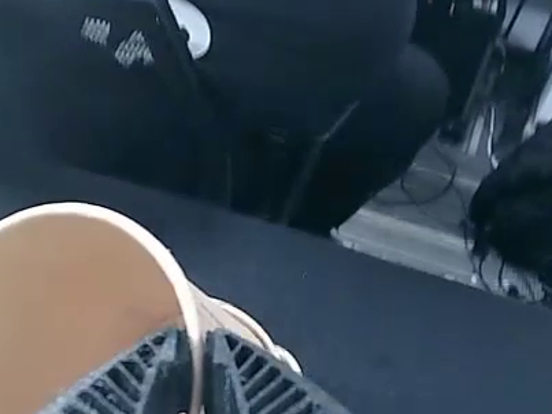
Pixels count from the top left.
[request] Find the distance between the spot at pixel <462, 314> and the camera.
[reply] The camera is 0.439 meters from the spot at pixel <462, 314>.
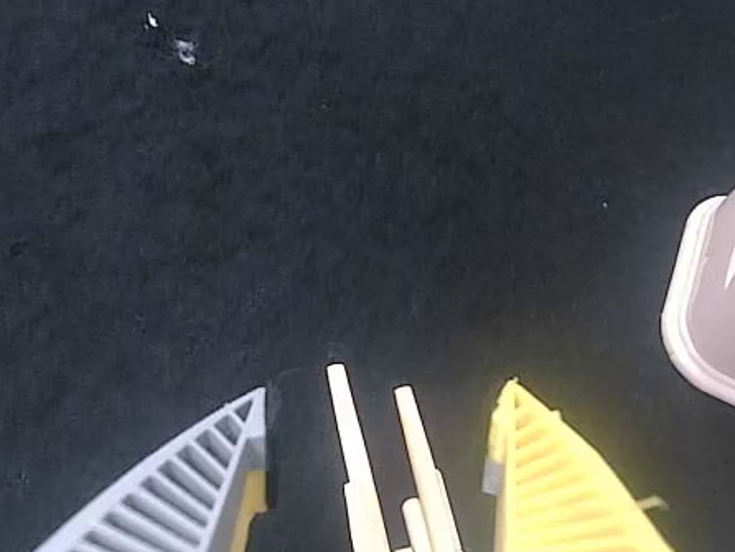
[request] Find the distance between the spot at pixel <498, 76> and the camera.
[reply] The camera is 0.258 meters from the spot at pixel <498, 76>.
